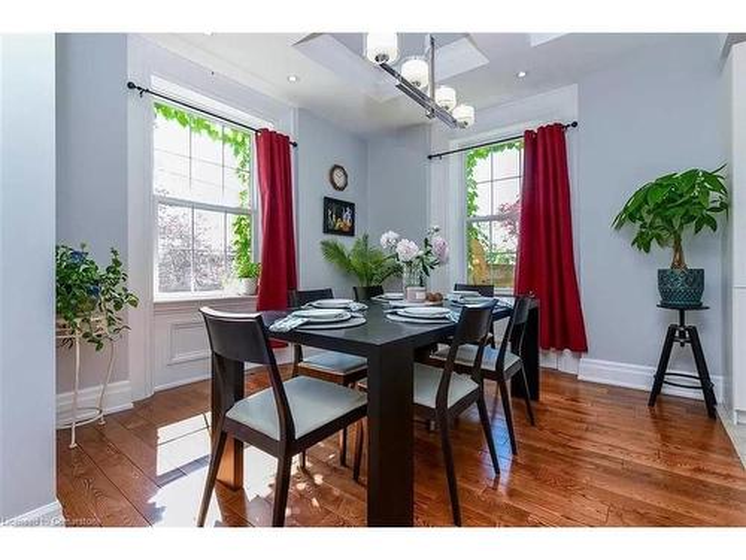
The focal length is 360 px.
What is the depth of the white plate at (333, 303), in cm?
195.3
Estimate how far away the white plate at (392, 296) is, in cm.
253.9
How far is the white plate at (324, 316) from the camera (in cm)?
149.9
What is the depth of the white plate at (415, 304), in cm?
203.7
